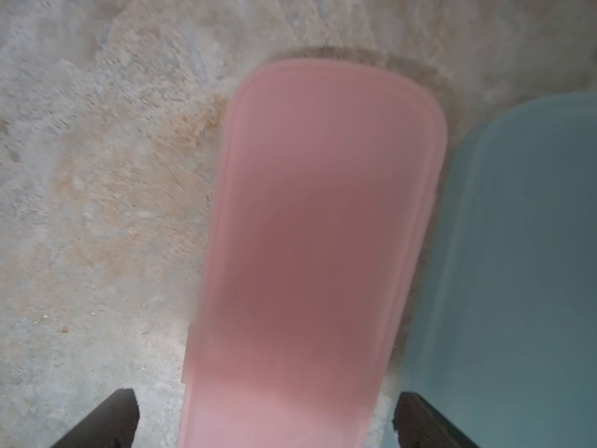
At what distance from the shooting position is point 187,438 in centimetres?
12.2

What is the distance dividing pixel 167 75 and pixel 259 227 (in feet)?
0.23

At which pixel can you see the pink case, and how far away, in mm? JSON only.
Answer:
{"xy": [307, 241], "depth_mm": 114}

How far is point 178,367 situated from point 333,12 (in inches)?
6.14

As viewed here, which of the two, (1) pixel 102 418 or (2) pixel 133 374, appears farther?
(2) pixel 133 374

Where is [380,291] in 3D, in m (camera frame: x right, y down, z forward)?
(0.033, 0.026, 0.115)

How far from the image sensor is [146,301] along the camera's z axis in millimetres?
121

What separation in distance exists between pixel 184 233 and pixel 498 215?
0.411ft

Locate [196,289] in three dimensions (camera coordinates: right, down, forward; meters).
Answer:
(-0.048, 0.028, 0.120)

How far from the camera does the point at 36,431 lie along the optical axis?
0.13 metres

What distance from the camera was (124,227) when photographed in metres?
0.12

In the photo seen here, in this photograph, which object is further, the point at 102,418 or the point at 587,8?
the point at 587,8

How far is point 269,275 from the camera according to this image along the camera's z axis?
115mm

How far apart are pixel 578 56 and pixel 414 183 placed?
63mm

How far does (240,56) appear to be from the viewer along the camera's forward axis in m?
0.11

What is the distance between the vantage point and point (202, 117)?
0.11 meters

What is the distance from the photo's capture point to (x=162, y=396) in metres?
0.12
